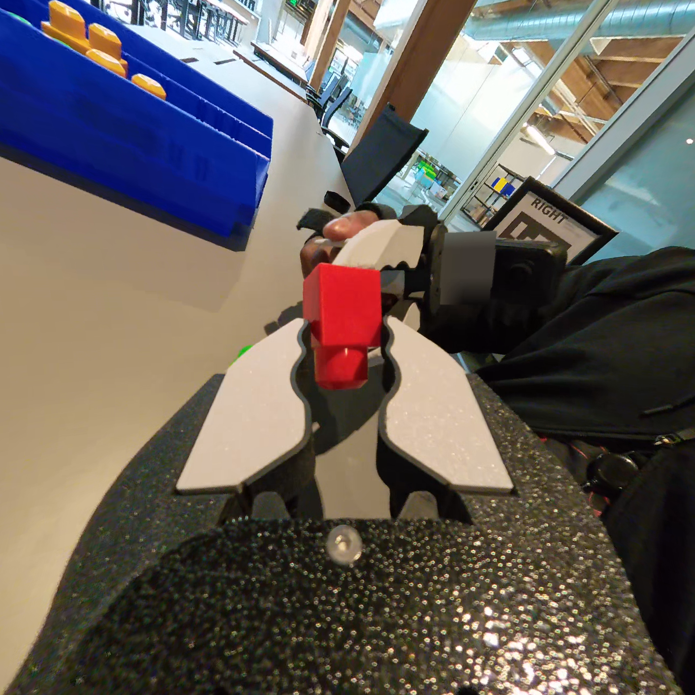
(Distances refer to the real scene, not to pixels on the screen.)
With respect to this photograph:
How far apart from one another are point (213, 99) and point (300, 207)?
191 millimetres

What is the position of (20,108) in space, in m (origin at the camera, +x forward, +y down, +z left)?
(0.245, -0.201, 0.275)

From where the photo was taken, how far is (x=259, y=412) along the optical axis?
80mm

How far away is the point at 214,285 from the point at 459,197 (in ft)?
10.28

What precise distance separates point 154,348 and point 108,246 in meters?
0.12

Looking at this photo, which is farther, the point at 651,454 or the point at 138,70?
the point at 138,70

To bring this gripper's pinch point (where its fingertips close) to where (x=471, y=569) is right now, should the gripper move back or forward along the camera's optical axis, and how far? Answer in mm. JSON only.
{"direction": "back", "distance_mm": 97}

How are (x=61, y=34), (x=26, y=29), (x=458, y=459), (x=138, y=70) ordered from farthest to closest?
1. (x=138, y=70)
2. (x=61, y=34)
3. (x=26, y=29)
4. (x=458, y=459)

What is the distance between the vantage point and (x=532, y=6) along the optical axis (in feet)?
11.70

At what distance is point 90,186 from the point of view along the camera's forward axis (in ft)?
0.94

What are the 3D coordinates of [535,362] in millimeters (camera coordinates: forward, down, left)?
(347, 18, -223)

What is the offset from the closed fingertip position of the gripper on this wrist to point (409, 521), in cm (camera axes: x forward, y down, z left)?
(-9.1, 4.2, -1.1)

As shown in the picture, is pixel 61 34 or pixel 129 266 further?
pixel 61 34

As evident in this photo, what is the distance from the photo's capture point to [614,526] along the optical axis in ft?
0.75

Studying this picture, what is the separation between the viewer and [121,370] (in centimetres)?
18.4

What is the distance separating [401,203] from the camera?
408.7cm

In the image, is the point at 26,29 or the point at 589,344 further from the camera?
the point at 589,344

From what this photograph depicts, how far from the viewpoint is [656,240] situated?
4.906 ft

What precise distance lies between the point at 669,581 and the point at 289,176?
783mm

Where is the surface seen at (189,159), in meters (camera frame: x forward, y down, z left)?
(0.279, -0.180, 0.151)

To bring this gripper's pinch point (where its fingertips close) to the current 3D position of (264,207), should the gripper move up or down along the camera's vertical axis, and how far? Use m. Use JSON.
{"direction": "up", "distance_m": 0.210}

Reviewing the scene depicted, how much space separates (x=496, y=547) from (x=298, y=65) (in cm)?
642.0

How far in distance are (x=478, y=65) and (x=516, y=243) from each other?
429.8cm

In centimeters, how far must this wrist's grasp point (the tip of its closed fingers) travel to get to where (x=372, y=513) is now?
14.1

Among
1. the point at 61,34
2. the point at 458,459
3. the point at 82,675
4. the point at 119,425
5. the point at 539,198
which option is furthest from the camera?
the point at 539,198

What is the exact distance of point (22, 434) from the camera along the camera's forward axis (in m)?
0.14

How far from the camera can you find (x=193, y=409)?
0.08 metres
